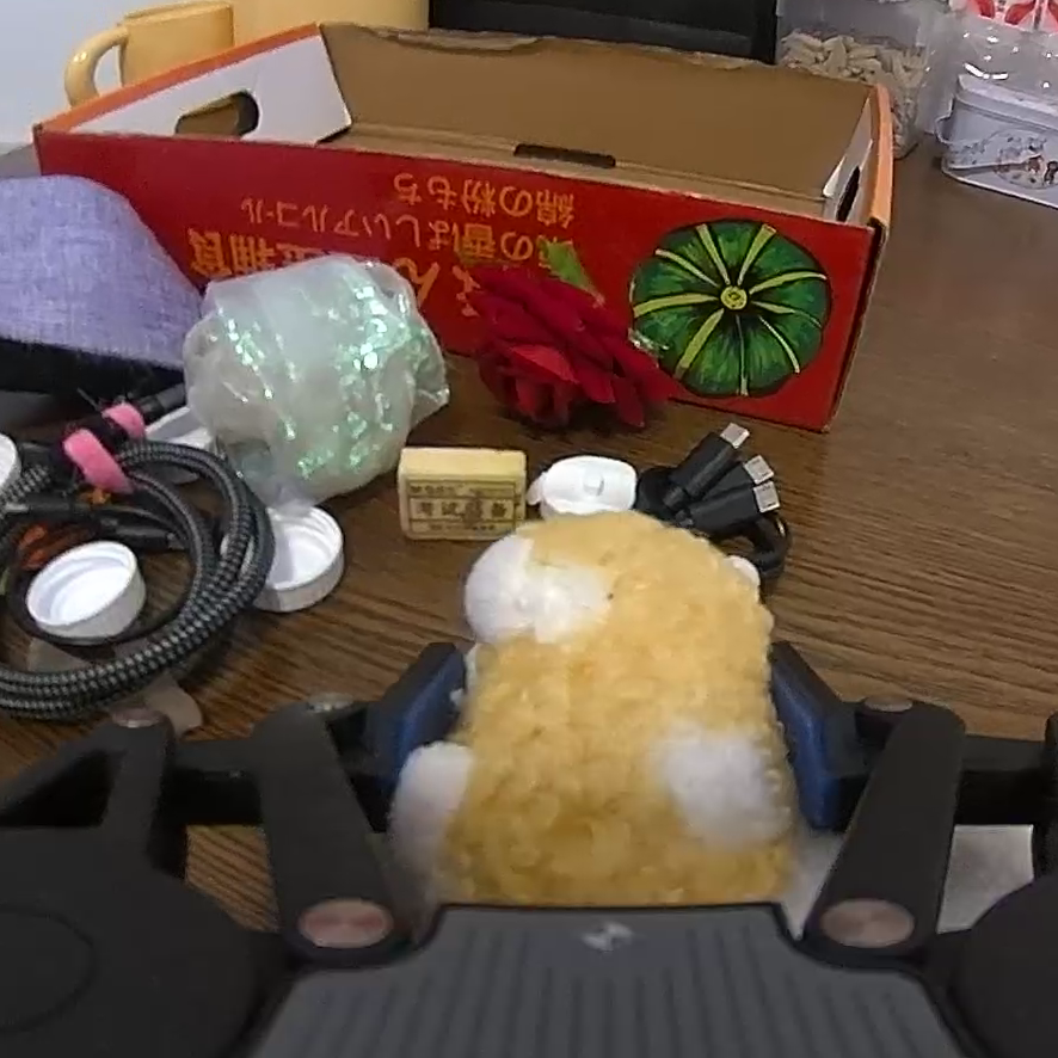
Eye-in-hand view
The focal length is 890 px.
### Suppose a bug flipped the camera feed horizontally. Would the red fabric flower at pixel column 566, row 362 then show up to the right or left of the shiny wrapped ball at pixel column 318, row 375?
left

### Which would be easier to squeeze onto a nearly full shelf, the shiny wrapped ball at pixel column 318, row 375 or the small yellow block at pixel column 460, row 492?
the small yellow block

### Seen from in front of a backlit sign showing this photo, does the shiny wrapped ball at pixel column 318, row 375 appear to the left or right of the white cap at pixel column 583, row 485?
left

